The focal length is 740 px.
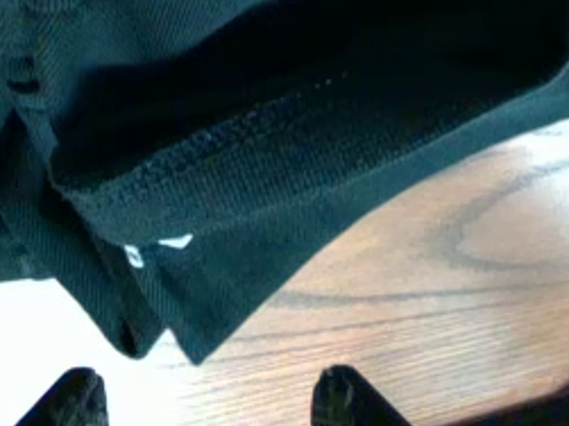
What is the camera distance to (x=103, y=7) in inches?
5.39

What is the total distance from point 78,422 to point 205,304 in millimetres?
116

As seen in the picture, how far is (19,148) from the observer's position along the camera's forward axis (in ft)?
0.52

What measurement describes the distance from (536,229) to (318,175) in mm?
195

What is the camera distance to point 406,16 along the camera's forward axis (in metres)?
0.19

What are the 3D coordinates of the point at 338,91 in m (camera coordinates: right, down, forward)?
(0.011, -0.026, 0.157)

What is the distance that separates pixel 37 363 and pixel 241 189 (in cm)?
12.4

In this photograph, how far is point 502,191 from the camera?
0.29m

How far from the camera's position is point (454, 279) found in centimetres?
32.3

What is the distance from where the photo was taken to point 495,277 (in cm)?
33.7

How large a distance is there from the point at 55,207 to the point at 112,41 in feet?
0.15

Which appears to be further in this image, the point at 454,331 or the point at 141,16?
the point at 454,331

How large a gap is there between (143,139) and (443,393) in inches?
11.53

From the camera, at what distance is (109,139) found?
14.9 cm

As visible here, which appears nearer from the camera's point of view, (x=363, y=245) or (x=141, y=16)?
(x=141, y=16)

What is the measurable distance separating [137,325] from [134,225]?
0.177ft

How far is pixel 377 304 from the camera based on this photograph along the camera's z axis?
31.0 centimetres

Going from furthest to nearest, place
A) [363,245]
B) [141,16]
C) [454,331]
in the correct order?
[454,331] → [363,245] → [141,16]

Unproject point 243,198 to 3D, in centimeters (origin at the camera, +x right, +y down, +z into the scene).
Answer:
(-0.9, -0.3, 15.4)

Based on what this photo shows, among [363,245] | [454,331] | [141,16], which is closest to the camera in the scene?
[141,16]

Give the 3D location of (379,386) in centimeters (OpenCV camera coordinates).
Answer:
(4.3, 8.1, 36.1)

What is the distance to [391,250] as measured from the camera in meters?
0.29
